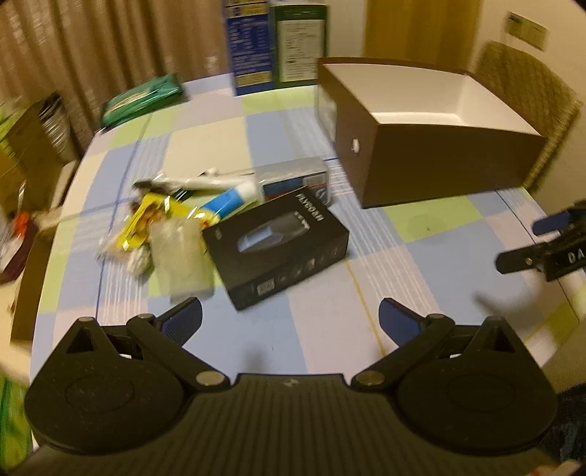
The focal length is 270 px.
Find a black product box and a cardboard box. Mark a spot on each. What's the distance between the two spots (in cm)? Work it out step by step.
Black product box: at (263, 250), depth ≈ 24.2 cm
Cardboard box: at (412, 131), depth ≈ 24.3 cm
Gap in the image plane ≈ 18.8 cm
Depth gap = 24.3 - 24.2 = 0.1 cm
Distance = sqrt(gap in the image plane^2 + depth gap^2) = sqrt(18.8^2 + 0.1^2) = 18.8 cm
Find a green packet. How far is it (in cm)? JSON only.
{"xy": [163, 91], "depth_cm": 50.3}
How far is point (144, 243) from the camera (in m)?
0.268
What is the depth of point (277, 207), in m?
0.274
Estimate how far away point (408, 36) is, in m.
0.643
